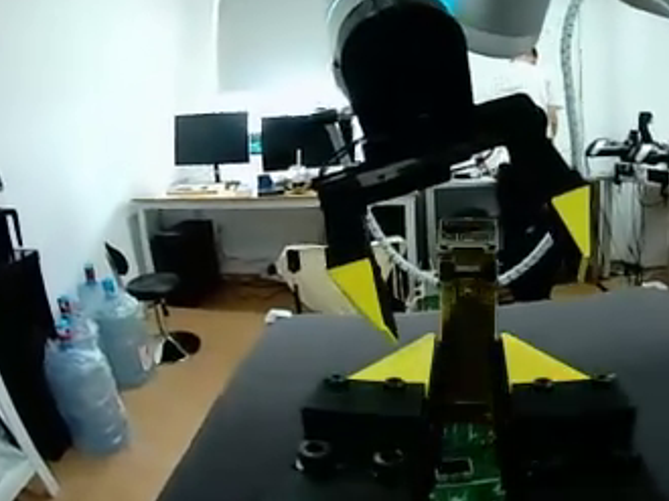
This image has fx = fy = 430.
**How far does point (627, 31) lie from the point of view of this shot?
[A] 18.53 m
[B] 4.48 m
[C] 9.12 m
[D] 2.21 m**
D

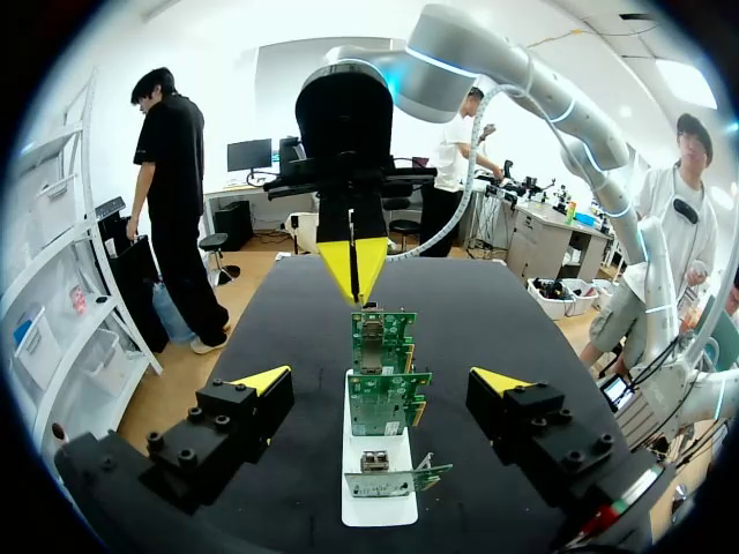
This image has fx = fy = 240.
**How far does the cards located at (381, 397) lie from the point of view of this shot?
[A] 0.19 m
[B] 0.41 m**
A

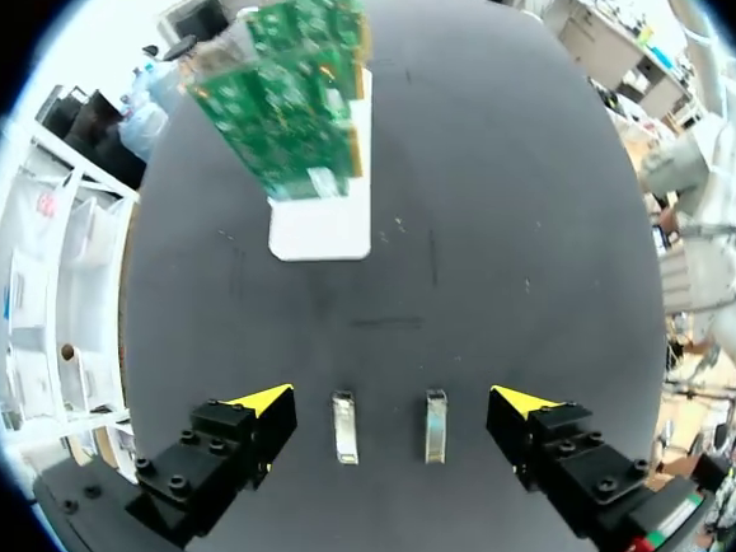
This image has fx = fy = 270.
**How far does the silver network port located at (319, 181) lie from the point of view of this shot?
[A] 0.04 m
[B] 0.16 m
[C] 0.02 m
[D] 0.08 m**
B

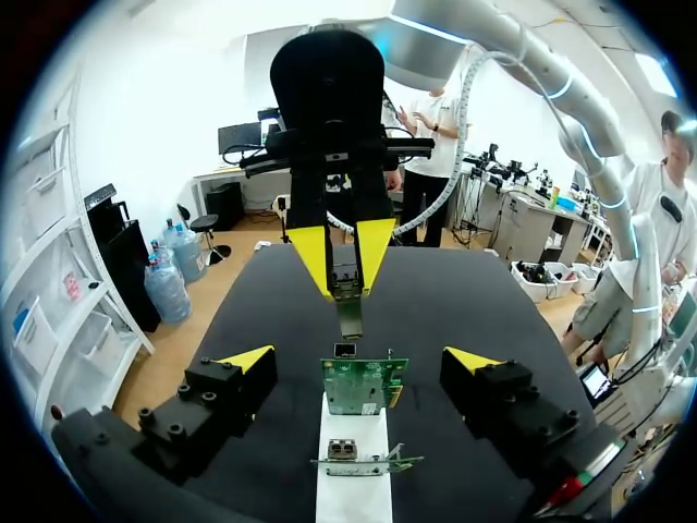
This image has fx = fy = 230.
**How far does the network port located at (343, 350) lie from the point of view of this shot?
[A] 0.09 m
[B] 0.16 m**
B

